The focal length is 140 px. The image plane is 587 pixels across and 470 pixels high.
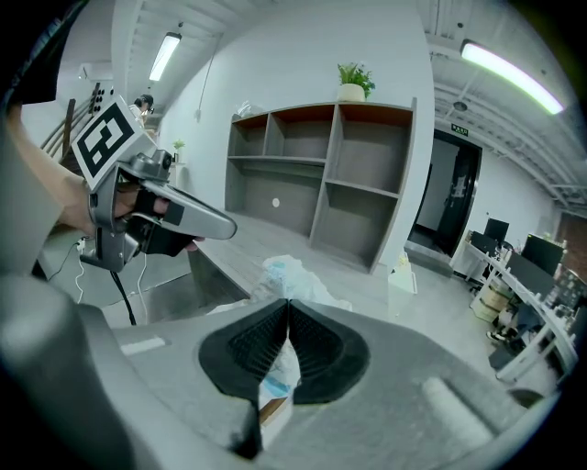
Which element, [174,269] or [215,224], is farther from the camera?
[174,269]

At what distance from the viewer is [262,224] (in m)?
0.728

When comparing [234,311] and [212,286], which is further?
[212,286]

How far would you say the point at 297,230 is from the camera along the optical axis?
71.0cm

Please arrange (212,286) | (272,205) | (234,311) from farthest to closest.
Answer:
(212,286) → (272,205) → (234,311)

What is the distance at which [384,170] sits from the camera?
0.431 metres

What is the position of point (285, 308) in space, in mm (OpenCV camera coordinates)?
(-5, 60, 101)

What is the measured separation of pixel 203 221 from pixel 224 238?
0.098 feet

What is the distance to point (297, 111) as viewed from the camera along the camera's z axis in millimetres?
459

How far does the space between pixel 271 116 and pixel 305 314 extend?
0.723 metres

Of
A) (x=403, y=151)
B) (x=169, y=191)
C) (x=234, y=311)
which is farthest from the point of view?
(x=403, y=151)

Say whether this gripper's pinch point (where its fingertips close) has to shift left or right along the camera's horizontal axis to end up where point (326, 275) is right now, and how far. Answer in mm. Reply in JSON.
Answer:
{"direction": "right", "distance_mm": 112}

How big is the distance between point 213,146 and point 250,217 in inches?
31.59

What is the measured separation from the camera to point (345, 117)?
0.417m

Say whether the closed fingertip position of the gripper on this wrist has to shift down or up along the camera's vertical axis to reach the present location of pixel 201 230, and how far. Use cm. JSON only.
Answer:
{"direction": "up", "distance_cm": 5.5}

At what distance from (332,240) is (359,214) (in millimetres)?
167

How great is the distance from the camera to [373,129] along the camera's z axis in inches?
16.03

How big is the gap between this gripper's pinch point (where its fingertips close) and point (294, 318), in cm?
1.8

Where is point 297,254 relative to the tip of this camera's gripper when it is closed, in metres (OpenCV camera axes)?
(0.027, 0.024, 0.386)

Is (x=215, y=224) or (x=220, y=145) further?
(x=220, y=145)

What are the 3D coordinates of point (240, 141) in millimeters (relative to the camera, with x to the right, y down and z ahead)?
(-314, -560, 731)

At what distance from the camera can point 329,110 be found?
0.404m

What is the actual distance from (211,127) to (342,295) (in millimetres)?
1542

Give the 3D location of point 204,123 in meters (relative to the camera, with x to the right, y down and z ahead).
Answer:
(-0.873, -1.091, 1.022)

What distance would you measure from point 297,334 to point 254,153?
89.1 cm

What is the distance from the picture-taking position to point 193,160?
49.13 inches

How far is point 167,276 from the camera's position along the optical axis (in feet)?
2.389
